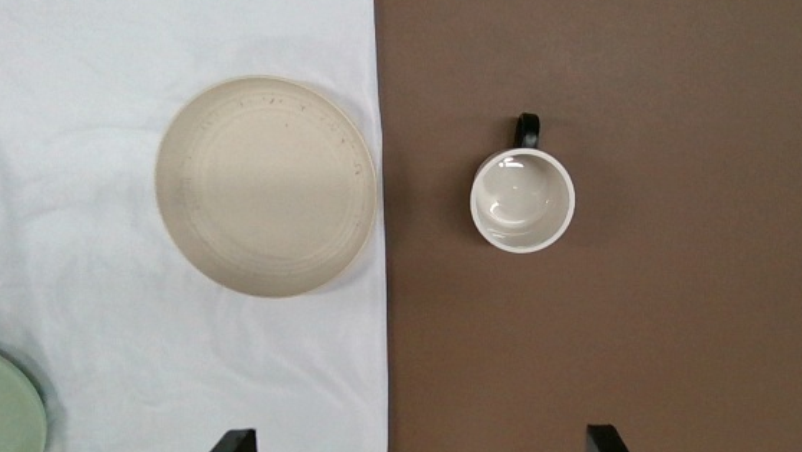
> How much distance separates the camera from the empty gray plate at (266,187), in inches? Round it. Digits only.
23
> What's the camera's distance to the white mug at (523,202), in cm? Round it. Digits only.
59
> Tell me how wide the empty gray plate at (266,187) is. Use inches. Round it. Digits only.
9
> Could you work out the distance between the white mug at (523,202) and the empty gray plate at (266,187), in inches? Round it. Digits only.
11
